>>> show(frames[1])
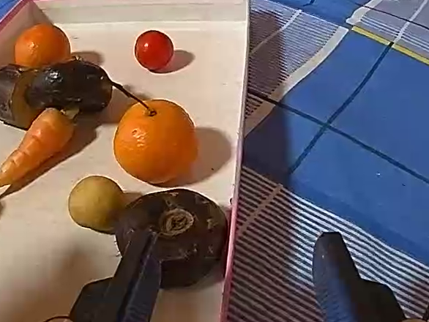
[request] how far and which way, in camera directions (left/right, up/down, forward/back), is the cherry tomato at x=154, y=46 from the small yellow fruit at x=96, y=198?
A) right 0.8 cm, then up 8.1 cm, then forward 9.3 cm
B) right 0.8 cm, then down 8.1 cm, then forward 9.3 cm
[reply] A) right 0.8 cm, then up 8.1 cm, then forward 9.3 cm
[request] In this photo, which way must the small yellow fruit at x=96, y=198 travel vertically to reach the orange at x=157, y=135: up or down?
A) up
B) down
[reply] A) up
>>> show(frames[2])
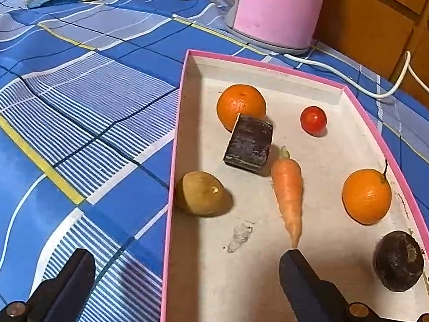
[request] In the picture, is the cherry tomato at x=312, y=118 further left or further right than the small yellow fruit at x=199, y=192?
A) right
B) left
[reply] A) right
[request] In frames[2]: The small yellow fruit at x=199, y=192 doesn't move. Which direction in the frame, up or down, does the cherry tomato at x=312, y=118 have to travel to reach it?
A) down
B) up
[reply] A) down
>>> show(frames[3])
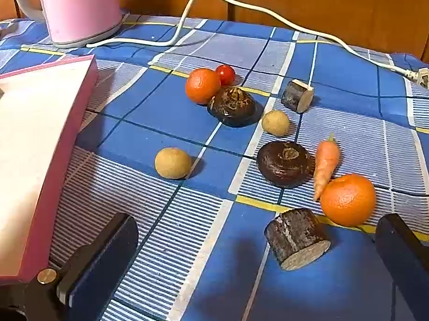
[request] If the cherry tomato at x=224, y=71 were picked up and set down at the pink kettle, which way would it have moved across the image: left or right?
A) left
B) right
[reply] A) left
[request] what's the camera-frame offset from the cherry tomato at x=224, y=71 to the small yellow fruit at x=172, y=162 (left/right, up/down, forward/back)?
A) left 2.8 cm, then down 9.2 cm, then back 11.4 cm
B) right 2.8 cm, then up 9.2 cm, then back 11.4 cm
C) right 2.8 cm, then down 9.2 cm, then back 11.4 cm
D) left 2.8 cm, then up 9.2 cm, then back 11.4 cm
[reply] A) left 2.8 cm, then down 9.2 cm, then back 11.4 cm
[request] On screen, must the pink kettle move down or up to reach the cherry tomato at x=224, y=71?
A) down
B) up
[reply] A) down
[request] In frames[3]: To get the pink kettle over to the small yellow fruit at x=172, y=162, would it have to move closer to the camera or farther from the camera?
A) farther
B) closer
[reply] B) closer
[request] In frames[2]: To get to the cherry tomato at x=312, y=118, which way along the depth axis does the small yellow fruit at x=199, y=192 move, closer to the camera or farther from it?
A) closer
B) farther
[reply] B) farther
